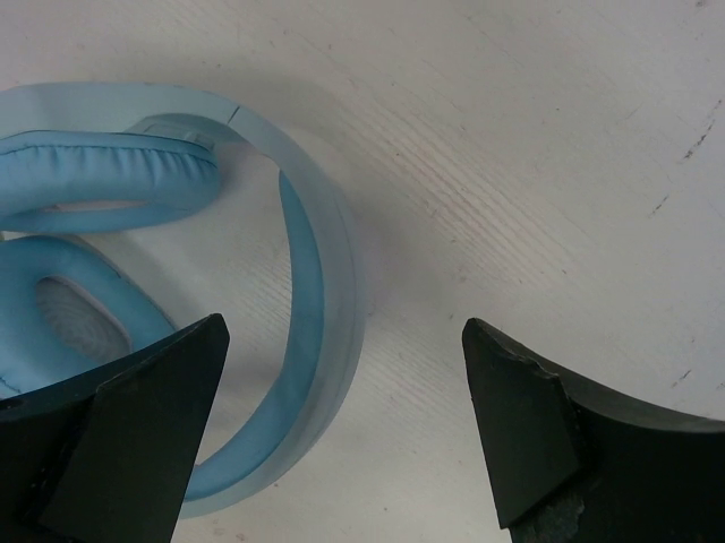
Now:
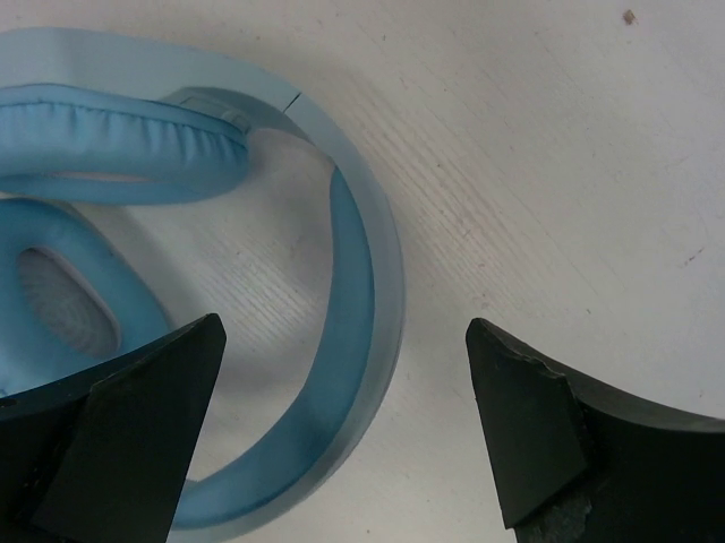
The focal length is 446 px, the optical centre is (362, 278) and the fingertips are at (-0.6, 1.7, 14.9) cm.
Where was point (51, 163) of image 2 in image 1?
[43, 198]
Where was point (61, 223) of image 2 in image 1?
[70, 253]
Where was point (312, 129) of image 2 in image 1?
[253, 137]
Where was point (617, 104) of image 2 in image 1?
[559, 71]
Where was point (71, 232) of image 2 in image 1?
[80, 260]
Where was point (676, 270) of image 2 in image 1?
[645, 220]
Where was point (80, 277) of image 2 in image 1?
[93, 299]
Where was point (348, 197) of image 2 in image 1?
[293, 196]
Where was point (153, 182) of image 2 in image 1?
[142, 206]
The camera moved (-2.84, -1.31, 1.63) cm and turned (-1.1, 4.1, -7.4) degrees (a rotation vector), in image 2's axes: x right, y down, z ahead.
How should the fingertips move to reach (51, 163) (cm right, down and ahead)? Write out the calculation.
Same point in image 1: (43, 198)
Lens distortion: small
With the camera's turn undone = (43, 198) rotated by (1.1, -4.1, 7.4) degrees = (5, 139)
Shift in x = 5 - 51 = -46 px
Pixels from centre = 5 - 362 = -357 px
Depth = (focal length * move right - pixels from centre * move ahead) / shift = (446 * (-2.84) - (-357) * 1.63) / (-46) = (-1266.64 - (-581.91)) / (-46) = -684.73 / (-46) = 14.9 cm
Right of the camera = (x - centre x) * depth / focal length = (51 - 362) * 14.9 / 446 = -10.4 cm
Down from the camera = (y - centre y) * depth / focal length = (163 - 278) * 14.9 / 446 = -3.8 cm
Offset = (right, down, depth) - fingertips = (-10.4, -3.8, 14.9) - (-0.6, 1.7, 14.9) = (-9.8, -5.5, 0.0) cm
Would closing now pinch that exact spot? no
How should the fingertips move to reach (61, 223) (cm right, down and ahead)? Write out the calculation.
Same point in image 1: (70, 253)
Lens distortion: small
With the camera's turn undone = (70, 253) rotated by (1.1, -4.1, 7.4) degrees = (28, 201)
Shift in x = 28 - 61 = -33 px
Pixels from centre = 28 - 362 = -334 px
Depth = (focal length * move right - pixels from centre * move ahead) / shift = (446 * (-2.84) - (-334) * 1.63) / (-33) = (-1266.64 - (-544.42)) / (-33) = -722.22 / (-33) = 21.9 cm
Right of the camera: about -15.0 cm
Down from the camera: about -2.8 cm
Offset = (right, down, depth) - fingertips = (-15.0, -2.8, 21.9) - (-0.6, 1.7, 14.9) = (-14.4, -4.5, 7.0) cm
Would closing now pinch that exact spot? no
